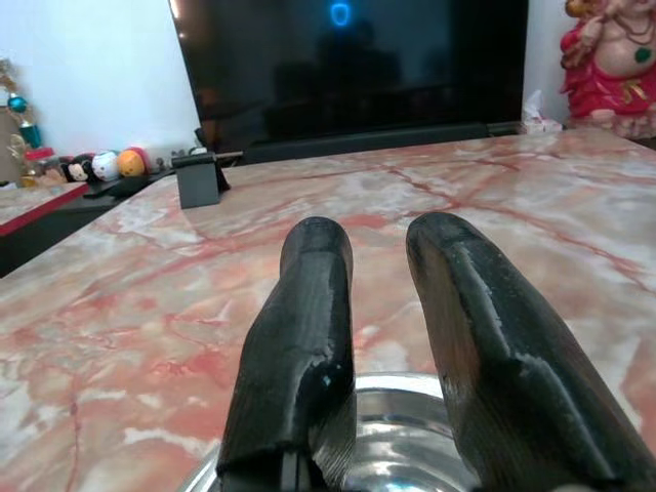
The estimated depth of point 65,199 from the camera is 917mm.
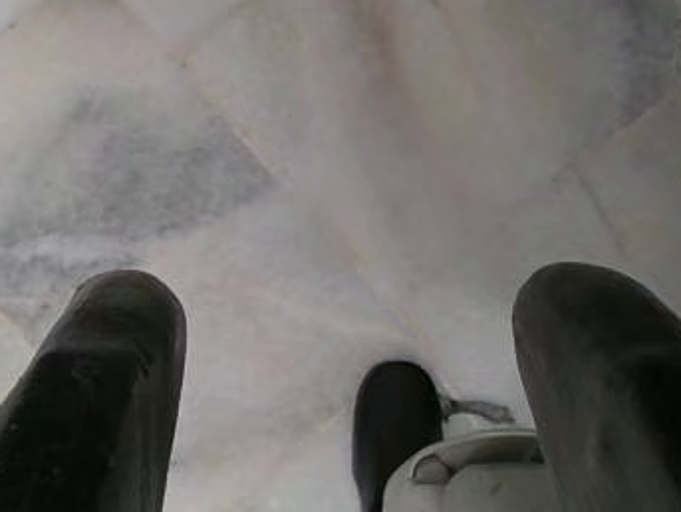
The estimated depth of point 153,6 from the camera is 684mm.
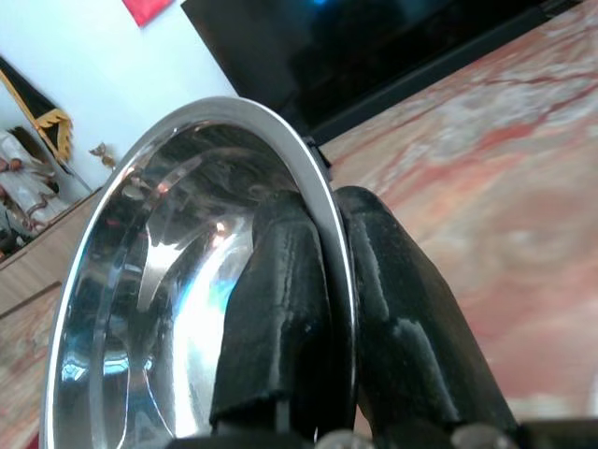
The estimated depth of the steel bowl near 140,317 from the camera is 169mm.
